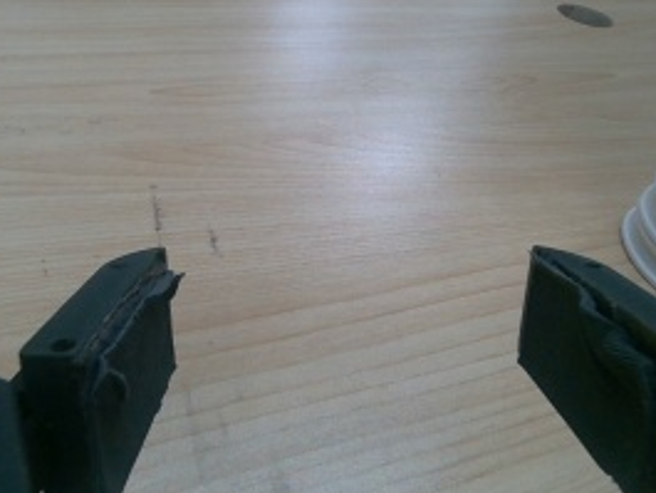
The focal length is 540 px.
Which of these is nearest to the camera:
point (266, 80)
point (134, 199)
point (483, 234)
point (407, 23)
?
point (134, 199)

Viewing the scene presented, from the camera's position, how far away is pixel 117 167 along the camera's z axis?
0.782 feet

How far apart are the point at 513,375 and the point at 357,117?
0.549 ft

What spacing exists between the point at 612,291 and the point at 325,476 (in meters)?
0.103

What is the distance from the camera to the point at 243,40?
348 millimetres

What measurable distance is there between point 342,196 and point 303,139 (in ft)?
0.153

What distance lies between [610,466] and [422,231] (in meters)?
0.167

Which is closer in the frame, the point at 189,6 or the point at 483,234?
the point at 483,234

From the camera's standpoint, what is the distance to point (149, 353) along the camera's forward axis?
86 millimetres

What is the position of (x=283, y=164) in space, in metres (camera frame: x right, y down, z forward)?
(-0.022, -0.039, 0.260)

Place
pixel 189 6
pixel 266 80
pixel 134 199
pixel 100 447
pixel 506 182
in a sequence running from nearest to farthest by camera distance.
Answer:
pixel 100 447, pixel 134 199, pixel 506 182, pixel 266 80, pixel 189 6

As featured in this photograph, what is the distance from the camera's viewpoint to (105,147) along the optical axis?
0.247 metres

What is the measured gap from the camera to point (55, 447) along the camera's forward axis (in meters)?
0.068

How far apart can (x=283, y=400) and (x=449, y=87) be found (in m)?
0.248

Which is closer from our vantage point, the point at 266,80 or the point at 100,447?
the point at 100,447

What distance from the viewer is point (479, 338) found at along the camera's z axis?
20.4 cm

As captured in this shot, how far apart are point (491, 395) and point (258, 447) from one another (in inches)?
3.23

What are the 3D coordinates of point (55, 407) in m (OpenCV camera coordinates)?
(-0.035, 0.021, 0.067)

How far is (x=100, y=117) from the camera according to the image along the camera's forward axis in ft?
0.865

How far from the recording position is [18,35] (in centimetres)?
30.9

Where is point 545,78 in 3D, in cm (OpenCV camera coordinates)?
(15.0, -11.6, 38.2)

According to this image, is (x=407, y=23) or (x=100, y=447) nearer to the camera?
(x=100, y=447)

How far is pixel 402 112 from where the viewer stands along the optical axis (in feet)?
1.034
